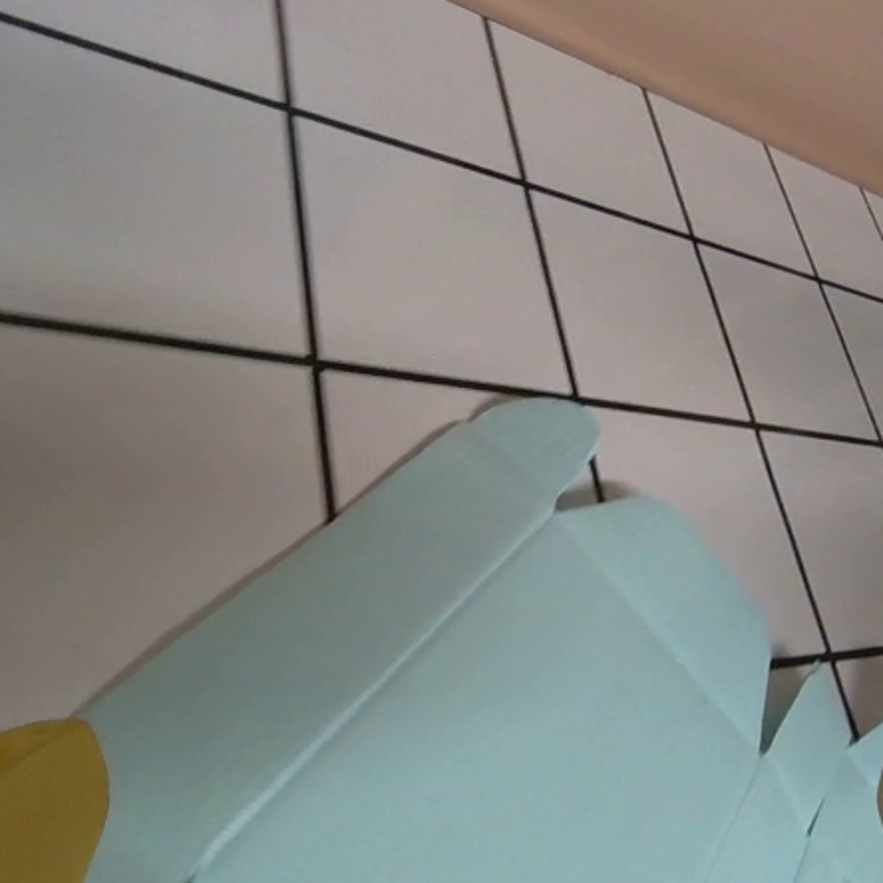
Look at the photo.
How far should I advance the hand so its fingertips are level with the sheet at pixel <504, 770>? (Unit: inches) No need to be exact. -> 3
